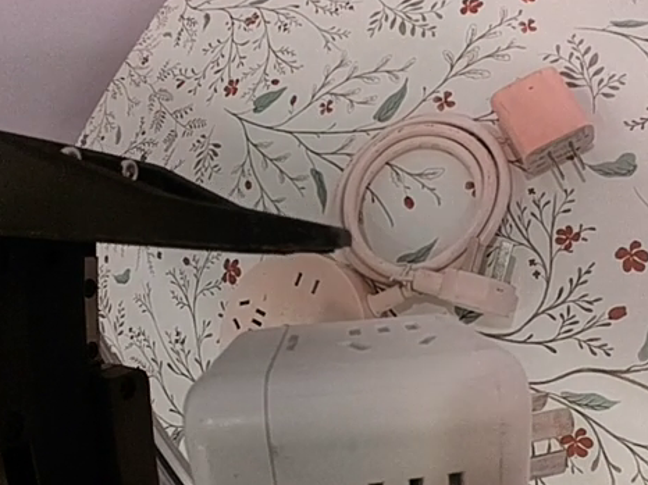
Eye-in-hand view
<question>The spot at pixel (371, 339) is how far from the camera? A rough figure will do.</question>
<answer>Close to 90 millimeters.</answer>
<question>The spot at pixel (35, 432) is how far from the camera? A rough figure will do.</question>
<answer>Close to 95 millimeters.</answer>
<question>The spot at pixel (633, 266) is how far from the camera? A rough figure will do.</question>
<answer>Close to 198 millimeters.</answer>
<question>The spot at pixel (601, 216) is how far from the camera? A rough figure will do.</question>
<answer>Close to 212 millimeters.</answer>
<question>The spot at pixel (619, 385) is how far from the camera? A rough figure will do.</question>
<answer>Close to 187 millimeters.</answer>
